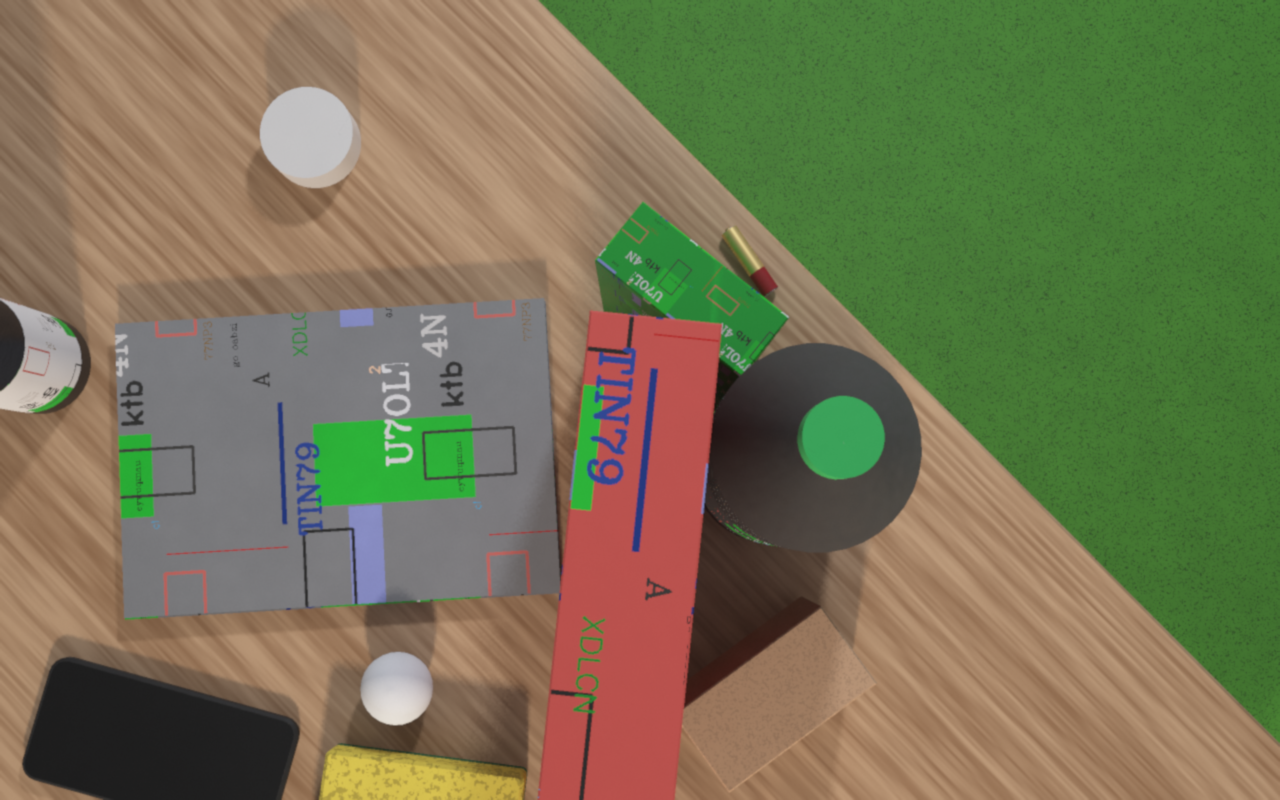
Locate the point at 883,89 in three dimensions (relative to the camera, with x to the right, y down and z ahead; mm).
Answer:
(279, -356, 1658)

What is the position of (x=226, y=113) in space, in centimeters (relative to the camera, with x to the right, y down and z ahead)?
(-24.4, -16.9, 85.3)

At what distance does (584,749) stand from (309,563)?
0.325 m

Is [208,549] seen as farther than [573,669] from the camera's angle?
Yes

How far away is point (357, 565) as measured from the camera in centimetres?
81.9

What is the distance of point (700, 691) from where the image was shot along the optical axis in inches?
29.34

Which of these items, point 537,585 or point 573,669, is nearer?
point 573,669

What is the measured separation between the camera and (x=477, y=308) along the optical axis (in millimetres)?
831

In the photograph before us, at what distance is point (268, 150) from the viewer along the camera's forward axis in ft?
2.706

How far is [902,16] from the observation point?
1.665m

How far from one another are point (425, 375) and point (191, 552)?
0.544 feet

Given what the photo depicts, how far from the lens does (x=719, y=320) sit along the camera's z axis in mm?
670

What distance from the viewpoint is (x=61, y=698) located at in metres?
0.817

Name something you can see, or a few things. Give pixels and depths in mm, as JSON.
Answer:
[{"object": "phone", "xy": [153, 739], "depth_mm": 815}]

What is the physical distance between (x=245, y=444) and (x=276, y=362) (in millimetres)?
50

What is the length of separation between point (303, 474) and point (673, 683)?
351 millimetres

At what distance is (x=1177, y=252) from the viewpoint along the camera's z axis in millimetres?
1643

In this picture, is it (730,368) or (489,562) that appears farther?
(489,562)
